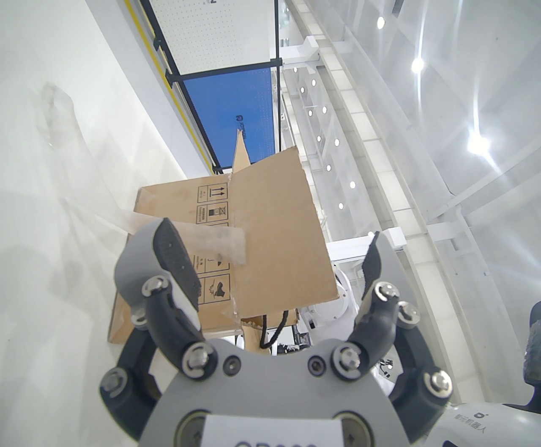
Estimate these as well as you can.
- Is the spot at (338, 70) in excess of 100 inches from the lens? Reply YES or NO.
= YES
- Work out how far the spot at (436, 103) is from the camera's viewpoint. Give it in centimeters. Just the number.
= 395.3
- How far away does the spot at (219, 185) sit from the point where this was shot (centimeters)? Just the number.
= 33.2
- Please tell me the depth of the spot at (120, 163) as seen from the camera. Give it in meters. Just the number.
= 0.300
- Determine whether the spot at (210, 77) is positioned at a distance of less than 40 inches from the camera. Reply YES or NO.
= NO
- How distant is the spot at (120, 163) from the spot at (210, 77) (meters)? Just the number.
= 2.323
